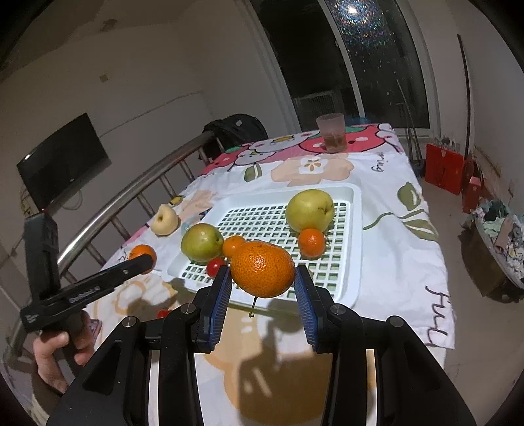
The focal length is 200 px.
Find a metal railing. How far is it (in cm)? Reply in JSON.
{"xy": [108, 215], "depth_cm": 56.2}
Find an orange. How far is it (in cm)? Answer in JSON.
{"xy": [262, 268], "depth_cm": 10.4}
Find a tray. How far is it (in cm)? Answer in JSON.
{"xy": [253, 216], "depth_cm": 40.9}
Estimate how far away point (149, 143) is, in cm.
164.3
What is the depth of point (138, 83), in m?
1.398
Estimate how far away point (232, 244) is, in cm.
30.9
